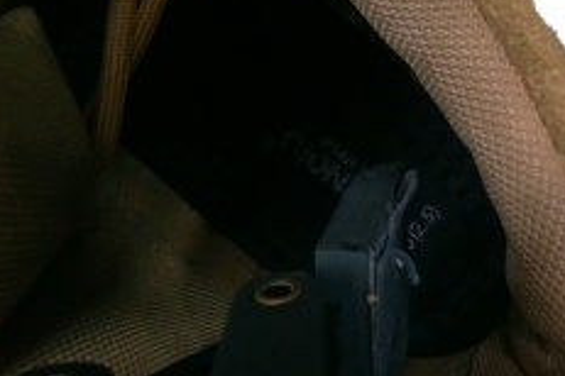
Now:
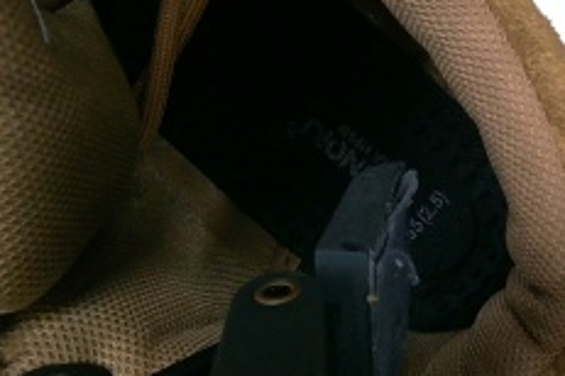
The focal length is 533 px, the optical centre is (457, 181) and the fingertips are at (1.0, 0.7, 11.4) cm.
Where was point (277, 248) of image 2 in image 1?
[257, 272]
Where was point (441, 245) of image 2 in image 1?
[434, 263]
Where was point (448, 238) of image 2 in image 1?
[441, 255]
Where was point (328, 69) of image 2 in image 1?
[308, 76]
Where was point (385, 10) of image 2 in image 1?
[362, 19]
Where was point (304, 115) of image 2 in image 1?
[283, 127]
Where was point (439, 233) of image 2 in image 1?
[431, 250]
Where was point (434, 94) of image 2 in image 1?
[423, 101]
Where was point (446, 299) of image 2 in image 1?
[440, 320]
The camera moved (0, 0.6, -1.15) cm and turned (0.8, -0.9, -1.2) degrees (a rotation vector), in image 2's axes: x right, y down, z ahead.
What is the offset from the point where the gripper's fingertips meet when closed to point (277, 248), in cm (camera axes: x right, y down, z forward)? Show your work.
Same point in image 1: (257, 272)
Lens distortion: small
Without the rotation = (257, 272) rotated by (-0.8, 0.9, 1.2) degrees = (264, 275)
Shift in y = 275 - 248 = 27 px
Pixels from centre = 275 - 181 = 94 px
Depth = (focal length × move down - pixels from centre × move ahead) / shift = (533 × 0.6 - 94 × (-1.15)) / 27 = (319.8 - (-108.1)) / 27 = 427.9 / 27 = 15.8 cm
Right of the camera = (x - centre x) × depth / focal length = (277 - 457) × 15.8 / 533 = -5.3 cm
Down from the camera = (y - centre y) × depth / focal length = (248 - 181) × 15.8 / 533 = 2.0 cm
Offset = (right, down, depth) - fingertips = (-5.3, 2.0, 15.8) - (1.0, 0.7, 11.4) = (-6.3, 1.3, 4.4) cm
Between the fingers? no
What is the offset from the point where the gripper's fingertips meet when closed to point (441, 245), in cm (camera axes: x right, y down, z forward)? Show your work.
Same point in image 1: (434, 263)
Lens distortion: small
Without the rotation = (434, 263) rotated by (-0.8, 0.9, 1.2) degrees = (441, 270)
Shift in y = 270 - 245 = 25 px
Pixels from centre = 270 - 181 = 89 px
Depth = (focal length × move down - pixels from centre × move ahead) / shift = (533 × 0.6 - 89 × (-1.15)) / 25 = (319.8 - (-102.35)) / 25 = 422.15 / 25 = 16.9 cm
Right of the camera = (x - centre x) × depth / focal length = (441 - 457) × 16.9 / 533 = -0.5 cm
Down from the camera = (y - centre y) × depth / focal length = (245 - 181) × 16.9 / 533 = 2.0 cm
Offset = (right, down, depth) - fingertips = (-0.5, 2.0, 16.9) - (1.0, 0.7, 11.4) = (-1.5, 1.3, 5.5) cm
Between the fingers? no
